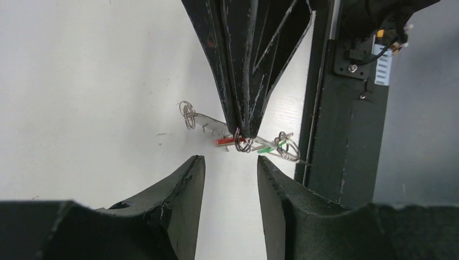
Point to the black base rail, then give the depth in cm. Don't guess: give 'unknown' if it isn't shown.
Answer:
325,108, 41.9 cm
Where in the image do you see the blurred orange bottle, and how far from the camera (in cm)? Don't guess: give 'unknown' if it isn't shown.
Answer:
unknown
